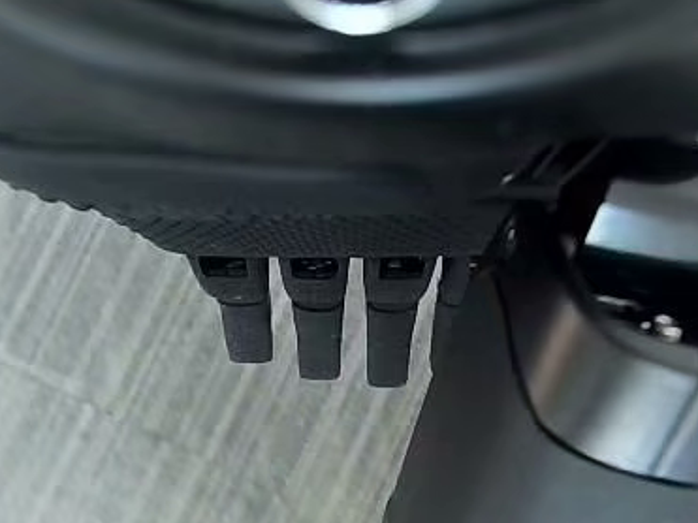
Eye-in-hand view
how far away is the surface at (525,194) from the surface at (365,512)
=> The distance is about 55.6 centimetres.
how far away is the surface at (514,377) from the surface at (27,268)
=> The distance is about 67.0 centimetres.
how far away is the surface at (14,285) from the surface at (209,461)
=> The distance is about 28.2 centimetres.
